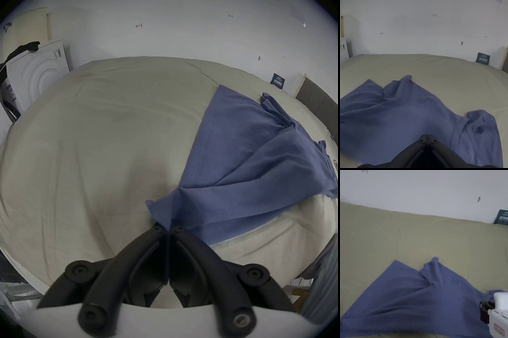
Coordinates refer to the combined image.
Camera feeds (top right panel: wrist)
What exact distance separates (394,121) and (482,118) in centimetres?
27.2

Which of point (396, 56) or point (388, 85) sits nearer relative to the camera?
point (388, 85)

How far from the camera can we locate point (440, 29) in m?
0.86

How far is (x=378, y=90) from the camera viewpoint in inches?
13.95

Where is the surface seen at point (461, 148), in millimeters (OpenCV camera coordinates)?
(90, 153, 164)

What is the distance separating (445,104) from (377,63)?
641 millimetres

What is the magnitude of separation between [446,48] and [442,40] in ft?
0.35

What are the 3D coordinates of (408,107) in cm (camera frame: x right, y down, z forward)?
(-5.1, 7.4, 28.3)

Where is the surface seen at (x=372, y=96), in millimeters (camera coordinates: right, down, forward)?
(-202, 44, 314)

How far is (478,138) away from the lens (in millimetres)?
178

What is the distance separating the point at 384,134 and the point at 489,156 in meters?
0.29

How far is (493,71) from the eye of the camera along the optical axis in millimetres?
684

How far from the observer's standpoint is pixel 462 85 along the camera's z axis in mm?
418

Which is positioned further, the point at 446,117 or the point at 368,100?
the point at 368,100

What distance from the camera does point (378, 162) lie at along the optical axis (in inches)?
5.26

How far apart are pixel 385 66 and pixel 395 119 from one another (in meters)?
0.47

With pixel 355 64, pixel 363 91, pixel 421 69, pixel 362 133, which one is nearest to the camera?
pixel 362 133

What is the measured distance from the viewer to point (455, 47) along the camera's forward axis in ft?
3.04

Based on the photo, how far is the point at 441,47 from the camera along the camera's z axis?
3.142ft

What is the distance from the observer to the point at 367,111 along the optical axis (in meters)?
0.25

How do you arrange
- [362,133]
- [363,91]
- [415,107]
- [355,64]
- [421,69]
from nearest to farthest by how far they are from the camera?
[362,133]
[415,107]
[363,91]
[421,69]
[355,64]

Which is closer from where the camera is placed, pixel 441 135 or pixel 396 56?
pixel 441 135

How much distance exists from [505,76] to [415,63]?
32.93 inches
